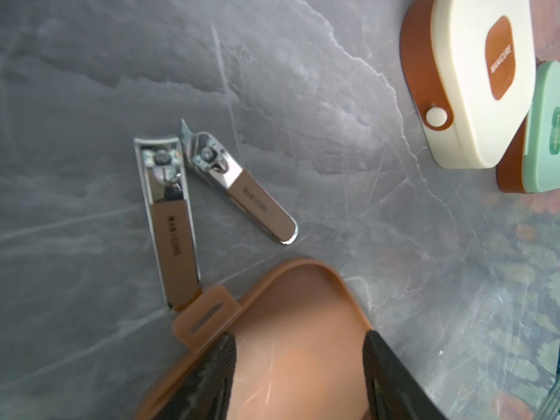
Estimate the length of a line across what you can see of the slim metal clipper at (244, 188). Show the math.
Real size ≈ 5.8 cm
Opposite edges: (181, 135), (297, 232)
Apparent size = √((297 - 181)² + (232 - 135)²) = 151 px
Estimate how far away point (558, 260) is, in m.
0.39
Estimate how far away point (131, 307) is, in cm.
8.0
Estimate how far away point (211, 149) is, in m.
0.08
